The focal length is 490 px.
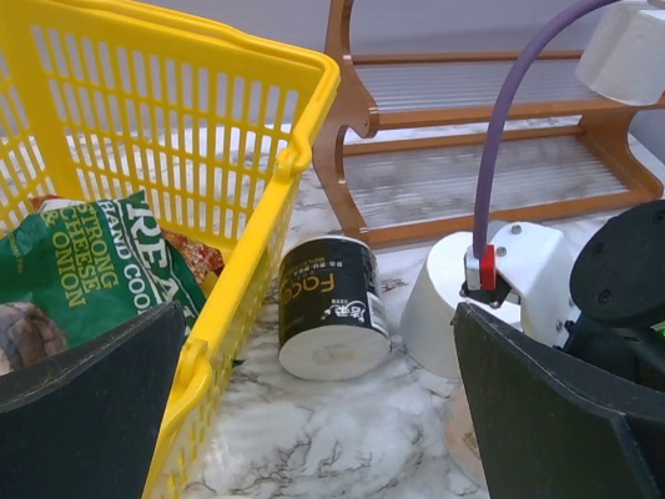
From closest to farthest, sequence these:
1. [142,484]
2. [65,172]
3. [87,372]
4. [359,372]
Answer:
1. [87,372]
2. [142,484]
3. [359,372]
4. [65,172]

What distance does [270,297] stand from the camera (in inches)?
20.74

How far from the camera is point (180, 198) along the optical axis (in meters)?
0.540

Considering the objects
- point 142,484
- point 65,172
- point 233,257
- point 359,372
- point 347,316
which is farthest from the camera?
point 65,172

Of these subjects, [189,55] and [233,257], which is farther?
[189,55]

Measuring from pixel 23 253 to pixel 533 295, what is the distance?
32.4 cm

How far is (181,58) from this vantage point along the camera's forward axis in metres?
0.424

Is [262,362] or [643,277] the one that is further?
[262,362]

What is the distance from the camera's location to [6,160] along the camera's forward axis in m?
0.462

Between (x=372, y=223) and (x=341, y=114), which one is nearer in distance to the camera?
(x=341, y=114)

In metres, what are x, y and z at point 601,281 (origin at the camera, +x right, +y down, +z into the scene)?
(0.113, 0.013, 0.201)

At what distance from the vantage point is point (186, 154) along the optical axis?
1.599 feet

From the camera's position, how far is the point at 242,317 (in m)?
0.387

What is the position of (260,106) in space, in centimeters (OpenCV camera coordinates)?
(-6.4, -12.7, 43.7)

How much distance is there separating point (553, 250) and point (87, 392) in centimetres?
24.3

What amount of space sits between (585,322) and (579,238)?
44.9 centimetres

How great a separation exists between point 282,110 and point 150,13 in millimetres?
136

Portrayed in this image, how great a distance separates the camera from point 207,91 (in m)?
0.442

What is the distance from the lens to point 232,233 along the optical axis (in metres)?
0.541

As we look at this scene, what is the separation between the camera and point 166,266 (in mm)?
424

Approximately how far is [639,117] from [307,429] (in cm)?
87.3

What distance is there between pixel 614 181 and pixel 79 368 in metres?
0.851

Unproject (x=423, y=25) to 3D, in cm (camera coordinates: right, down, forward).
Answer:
(12.7, -31.2, 67.9)
